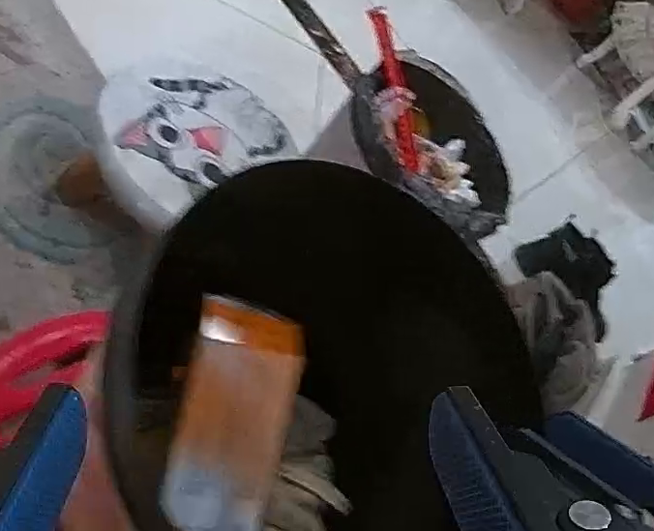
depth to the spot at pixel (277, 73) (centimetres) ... 106.2
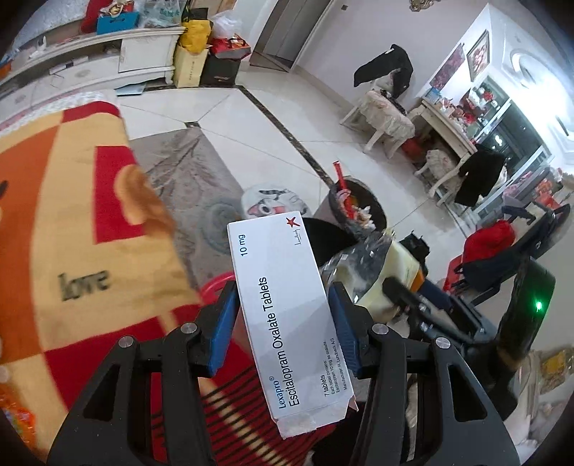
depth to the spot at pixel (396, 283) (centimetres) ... 16.8
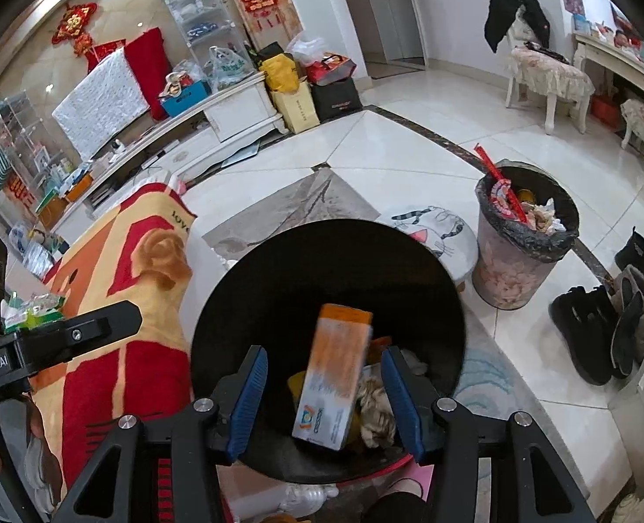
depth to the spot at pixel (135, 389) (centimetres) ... 16.0
